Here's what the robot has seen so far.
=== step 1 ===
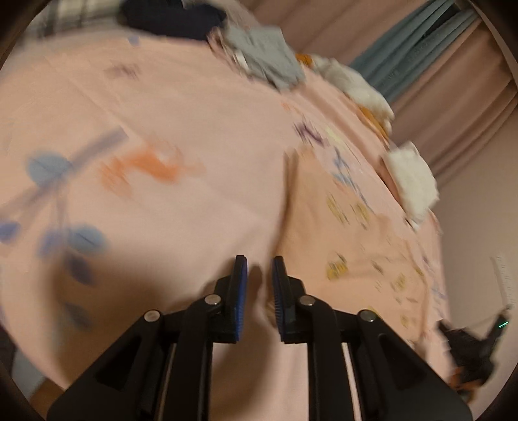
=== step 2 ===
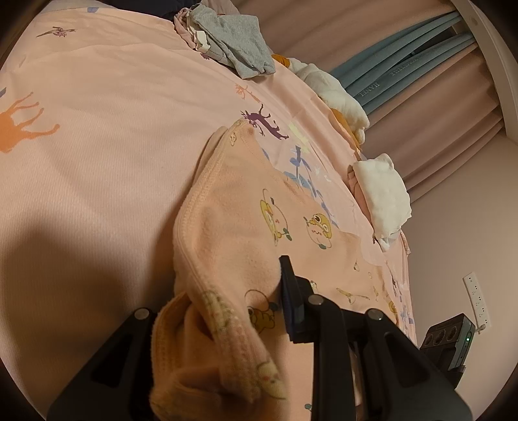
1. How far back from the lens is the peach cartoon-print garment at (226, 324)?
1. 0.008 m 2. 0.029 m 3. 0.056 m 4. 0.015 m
3
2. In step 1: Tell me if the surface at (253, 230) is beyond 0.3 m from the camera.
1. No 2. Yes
1
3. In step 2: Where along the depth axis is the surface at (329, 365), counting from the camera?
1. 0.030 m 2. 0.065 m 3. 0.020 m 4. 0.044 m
4
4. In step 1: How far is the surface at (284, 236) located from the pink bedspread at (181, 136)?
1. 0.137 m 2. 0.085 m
1
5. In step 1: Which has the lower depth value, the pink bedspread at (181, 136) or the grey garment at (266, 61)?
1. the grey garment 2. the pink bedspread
2
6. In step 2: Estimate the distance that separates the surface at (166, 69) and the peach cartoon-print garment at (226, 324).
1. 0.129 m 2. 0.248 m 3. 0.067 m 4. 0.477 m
2
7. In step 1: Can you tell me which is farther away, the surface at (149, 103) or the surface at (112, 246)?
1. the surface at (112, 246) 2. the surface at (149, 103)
2
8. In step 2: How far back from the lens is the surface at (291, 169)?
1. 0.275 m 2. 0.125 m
1
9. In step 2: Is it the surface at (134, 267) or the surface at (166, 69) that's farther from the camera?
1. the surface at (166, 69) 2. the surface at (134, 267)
1
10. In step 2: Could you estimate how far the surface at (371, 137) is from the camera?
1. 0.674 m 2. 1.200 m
2
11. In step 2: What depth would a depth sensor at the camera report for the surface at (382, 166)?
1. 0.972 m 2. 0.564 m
2
